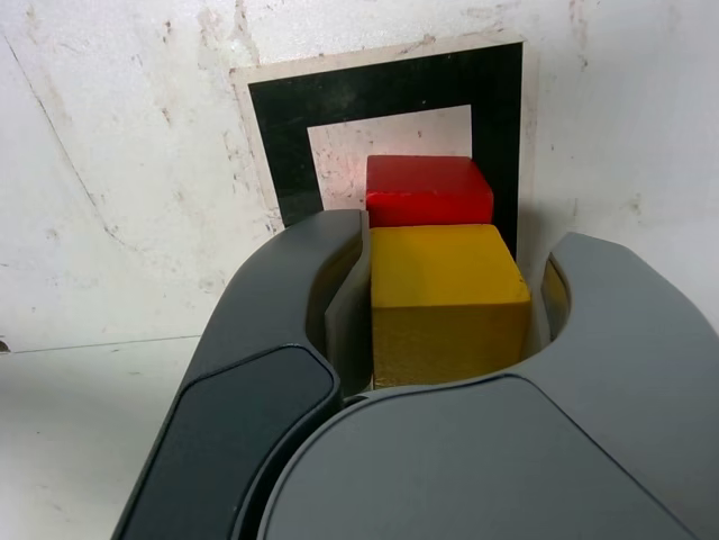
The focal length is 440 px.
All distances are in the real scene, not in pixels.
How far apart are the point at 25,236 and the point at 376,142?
163mm

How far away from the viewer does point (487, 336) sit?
106 millimetres

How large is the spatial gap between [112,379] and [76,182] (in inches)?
4.51

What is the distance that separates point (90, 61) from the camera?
0.157 metres

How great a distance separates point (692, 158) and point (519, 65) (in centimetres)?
7.9

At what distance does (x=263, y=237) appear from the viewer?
0.631ft

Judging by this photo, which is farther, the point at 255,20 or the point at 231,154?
the point at 231,154

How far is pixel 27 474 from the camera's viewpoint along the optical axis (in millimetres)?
287

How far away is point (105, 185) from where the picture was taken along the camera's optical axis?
0.595 ft

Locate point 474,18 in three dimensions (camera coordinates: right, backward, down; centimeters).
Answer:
(4.0, -14.6, -8.5)

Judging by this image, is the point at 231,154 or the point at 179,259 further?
the point at 179,259

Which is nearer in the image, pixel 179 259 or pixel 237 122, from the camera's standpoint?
pixel 237 122

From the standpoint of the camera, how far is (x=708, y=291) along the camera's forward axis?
199 mm

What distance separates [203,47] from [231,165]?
43 millimetres

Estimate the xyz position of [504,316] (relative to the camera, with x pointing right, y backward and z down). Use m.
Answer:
(0.035, -0.104, 0.011)

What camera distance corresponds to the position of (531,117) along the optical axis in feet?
0.533

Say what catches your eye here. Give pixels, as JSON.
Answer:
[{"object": "yellow cube", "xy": [448, 302]}]

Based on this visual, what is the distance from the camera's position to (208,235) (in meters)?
0.192
